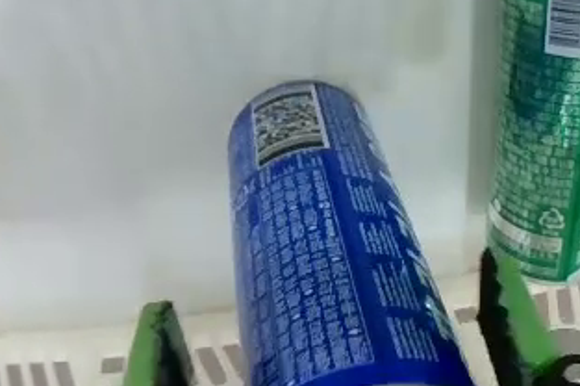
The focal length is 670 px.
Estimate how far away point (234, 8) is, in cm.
21.0
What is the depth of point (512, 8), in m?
0.196
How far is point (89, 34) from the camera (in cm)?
20.5
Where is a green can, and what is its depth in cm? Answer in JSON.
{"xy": [573, 82], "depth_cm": 19.1}
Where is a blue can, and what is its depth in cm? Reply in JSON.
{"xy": [341, 295], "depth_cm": 14.3}
